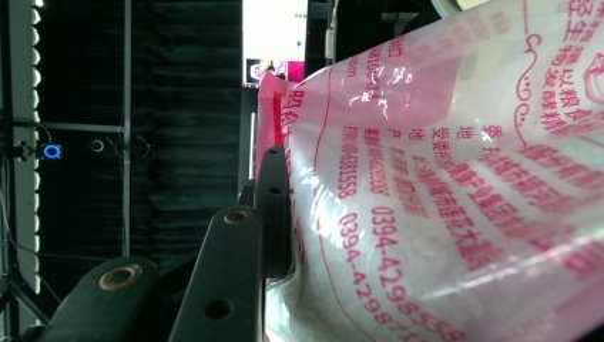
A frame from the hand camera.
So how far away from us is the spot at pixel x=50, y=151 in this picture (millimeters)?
1979mm
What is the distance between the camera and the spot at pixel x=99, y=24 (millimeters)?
2290mm
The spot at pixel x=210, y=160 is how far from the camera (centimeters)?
233.9cm
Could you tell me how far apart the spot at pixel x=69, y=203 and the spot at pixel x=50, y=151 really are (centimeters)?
58.9cm
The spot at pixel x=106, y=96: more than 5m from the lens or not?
no
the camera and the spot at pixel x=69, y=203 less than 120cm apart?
no
